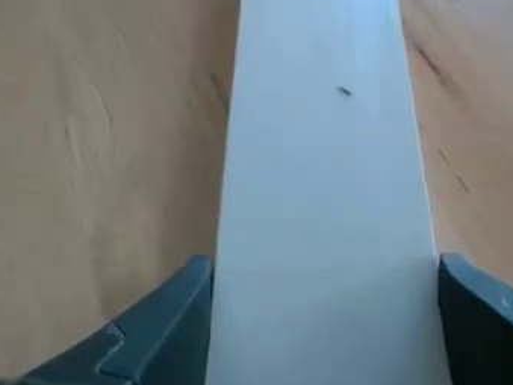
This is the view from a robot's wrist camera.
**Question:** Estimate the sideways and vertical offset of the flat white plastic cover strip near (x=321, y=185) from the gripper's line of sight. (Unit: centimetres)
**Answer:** Left: 0.2 centimetres, up: 1.9 centimetres.

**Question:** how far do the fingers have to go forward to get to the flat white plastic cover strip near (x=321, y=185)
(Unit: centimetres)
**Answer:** 1.3 centimetres.

